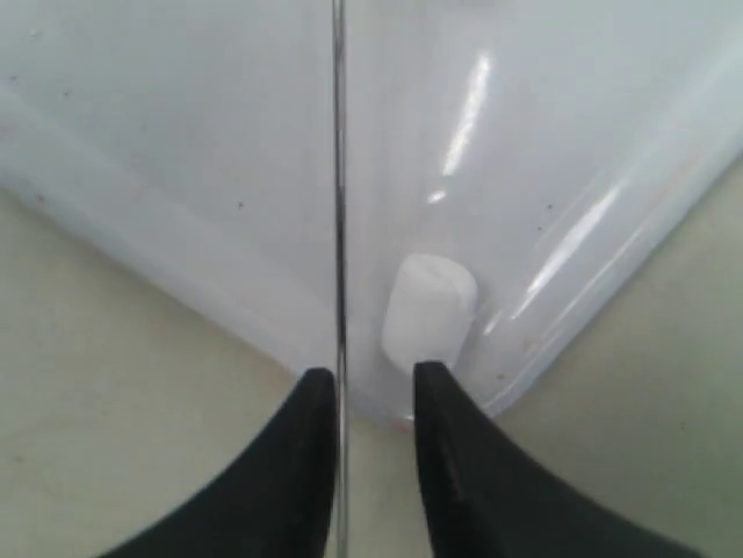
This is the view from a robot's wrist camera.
As seen by the hand camera, should the hand move up or down to line up on the skewer at (x=338, y=174)?
Answer: Up.
distance camera the skewer at (x=338, y=174)
Answer: 6 in.
